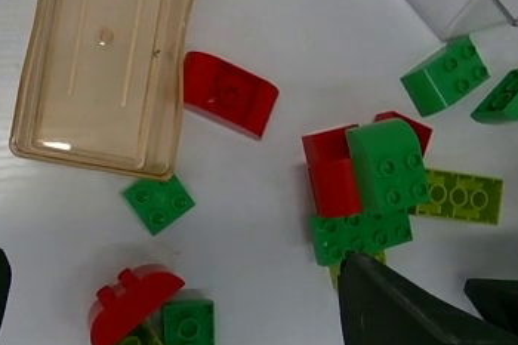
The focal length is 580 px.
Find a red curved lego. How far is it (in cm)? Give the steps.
Pixel: (144, 289)
Opposite edges: (90, 333), (164, 268)
Size in pixels = sqrt((164 - 90)**2 + (333 - 268)**2) = 98 px
True size ~ 5.4 cm
Distance = focal length * true size / size in pixels = 580 * 5.4 / 98 = 32.0 cm
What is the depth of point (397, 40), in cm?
38.9
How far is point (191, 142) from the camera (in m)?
0.359
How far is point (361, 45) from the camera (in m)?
0.383
